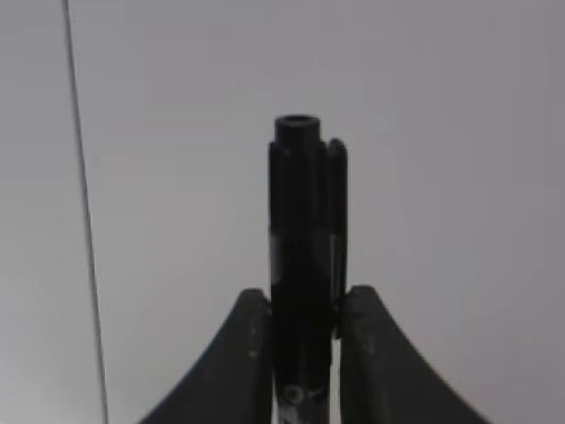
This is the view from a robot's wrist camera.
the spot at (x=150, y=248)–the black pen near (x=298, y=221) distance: 248mm
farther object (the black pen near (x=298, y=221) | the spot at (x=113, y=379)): the spot at (x=113, y=379)
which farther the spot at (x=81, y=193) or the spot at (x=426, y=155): the spot at (x=81, y=193)
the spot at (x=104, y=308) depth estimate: 371mm
